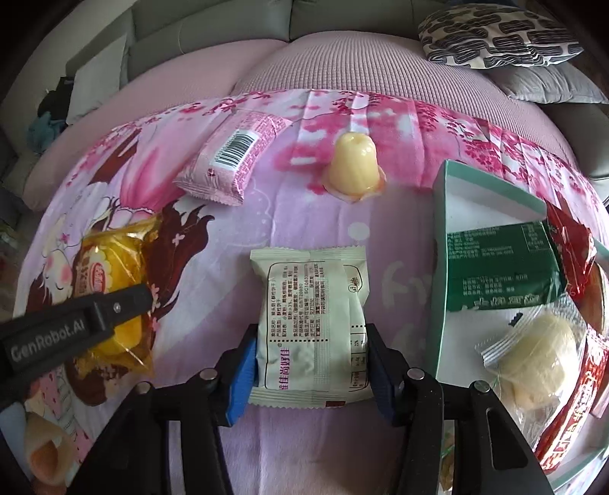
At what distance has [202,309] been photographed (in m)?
0.13

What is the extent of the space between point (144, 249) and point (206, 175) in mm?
78

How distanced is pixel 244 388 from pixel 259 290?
0.204 ft

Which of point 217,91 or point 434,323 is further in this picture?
point 217,91

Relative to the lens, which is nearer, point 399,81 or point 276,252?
point 276,252

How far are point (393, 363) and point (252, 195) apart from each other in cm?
14.1

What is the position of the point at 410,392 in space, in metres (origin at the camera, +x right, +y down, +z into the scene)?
(0.036, 0.045, 0.070)

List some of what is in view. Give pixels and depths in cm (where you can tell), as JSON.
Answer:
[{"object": "pink packet", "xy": [232, 156], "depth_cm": 14.3}, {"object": "clear-wrapped pale snack", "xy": [536, 358]}, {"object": "green packet", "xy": [502, 262], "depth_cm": 8.9}, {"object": "patterned pillow", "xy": [495, 35]}, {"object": "green-rimmed box", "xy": [440, 266], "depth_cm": 10.8}, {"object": "pale yellow jelly cup", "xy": [353, 168], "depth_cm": 13.6}]

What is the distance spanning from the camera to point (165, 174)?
0.18m

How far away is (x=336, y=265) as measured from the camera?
0.12 m

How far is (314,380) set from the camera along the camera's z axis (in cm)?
9.6

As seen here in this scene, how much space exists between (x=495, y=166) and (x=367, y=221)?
0.549 ft

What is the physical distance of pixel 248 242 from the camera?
14.5cm

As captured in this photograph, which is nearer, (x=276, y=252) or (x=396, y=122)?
(x=276, y=252)

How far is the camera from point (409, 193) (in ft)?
0.51

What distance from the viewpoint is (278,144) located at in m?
0.18

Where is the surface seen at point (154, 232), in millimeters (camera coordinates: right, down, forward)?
(-124, -29, 157)

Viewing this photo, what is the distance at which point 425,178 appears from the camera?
6.27 inches
